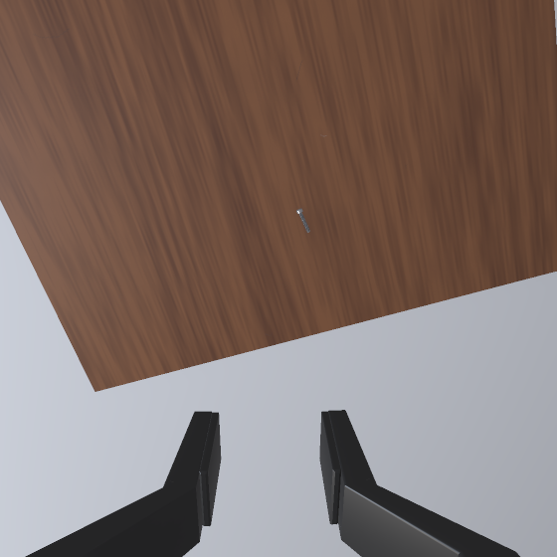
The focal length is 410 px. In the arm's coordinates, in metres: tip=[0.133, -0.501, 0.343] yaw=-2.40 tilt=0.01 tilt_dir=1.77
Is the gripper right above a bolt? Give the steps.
Bolt: pixel (303, 220)
Going straight down, the gripper lands at: (270, 232)
Offset right in the picture: about 0.026 m
Offset up in the picture: about 0.011 m
Picture right, in the arm's axes = (cos(yaw), sin(yaw)) = (cos(-2.40), sin(-2.40)) = (-0.737, -0.675)
Picture up, in the arm's axes = (-sin(yaw), cos(yaw)) = (0.675, -0.737)
Move = offset right * picture right + offset up * picture up = 0.026 * (-0.737, -0.675) + 0.011 * (0.675, -0.737) = (-0.012, -0.026) m
New position = tip + move = (0.133, -0.501) + (-0.012, -0.026) = (0.121, -0.527) m
Length of the move = sqrt((-0.012)^2 + (-0.026)^2) = 0.029 m
Lined up (within 0.02 m)? 0.029 >= 0.02, so no
